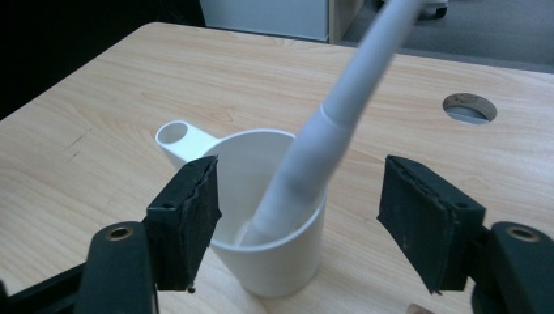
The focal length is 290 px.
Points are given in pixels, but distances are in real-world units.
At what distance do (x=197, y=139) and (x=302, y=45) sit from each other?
0.301 meters

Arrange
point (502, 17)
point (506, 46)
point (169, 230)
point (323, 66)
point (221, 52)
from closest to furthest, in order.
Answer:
point (169, 230)
point (323, 66)
point (221, 52)
point (506, 46)
point (502, 17)

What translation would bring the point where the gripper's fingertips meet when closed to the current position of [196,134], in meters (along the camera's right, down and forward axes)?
(-0.059, -0.021, 0.068)

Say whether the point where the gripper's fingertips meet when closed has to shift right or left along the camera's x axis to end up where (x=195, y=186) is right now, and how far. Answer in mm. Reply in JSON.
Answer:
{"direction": "left", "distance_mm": 31}

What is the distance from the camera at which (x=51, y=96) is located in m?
0.416

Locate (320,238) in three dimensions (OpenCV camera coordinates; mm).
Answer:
(28, 51, 178)

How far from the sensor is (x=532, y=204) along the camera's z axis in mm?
221

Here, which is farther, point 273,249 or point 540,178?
point 540,178

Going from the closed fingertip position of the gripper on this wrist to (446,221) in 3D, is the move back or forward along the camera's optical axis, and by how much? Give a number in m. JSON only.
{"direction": "back", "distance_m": 0.045}

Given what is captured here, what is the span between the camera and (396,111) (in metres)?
0.306

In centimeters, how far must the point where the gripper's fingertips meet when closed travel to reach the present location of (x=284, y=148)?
6.1

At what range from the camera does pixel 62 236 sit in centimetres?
25.7

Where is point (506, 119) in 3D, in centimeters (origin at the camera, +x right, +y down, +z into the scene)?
(22.8, -3.7, 28.0)

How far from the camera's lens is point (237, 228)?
8.48 inches

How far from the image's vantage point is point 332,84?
34.9 centimetres

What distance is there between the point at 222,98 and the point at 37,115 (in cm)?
26.3

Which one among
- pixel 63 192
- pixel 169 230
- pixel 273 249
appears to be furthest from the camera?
pixel 63 192

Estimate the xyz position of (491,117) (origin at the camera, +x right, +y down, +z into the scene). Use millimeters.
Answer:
(225, -41, 295)

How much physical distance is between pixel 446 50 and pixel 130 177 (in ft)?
5.078

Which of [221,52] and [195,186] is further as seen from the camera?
[221,52]

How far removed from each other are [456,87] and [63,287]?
0.375 metres

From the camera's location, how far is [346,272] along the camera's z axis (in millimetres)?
206

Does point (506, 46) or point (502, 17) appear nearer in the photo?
point (506, 46)

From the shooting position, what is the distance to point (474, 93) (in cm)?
30.8

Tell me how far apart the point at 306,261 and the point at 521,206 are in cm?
18.4

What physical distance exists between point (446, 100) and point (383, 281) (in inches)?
8.59

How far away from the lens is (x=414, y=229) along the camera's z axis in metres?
0.081
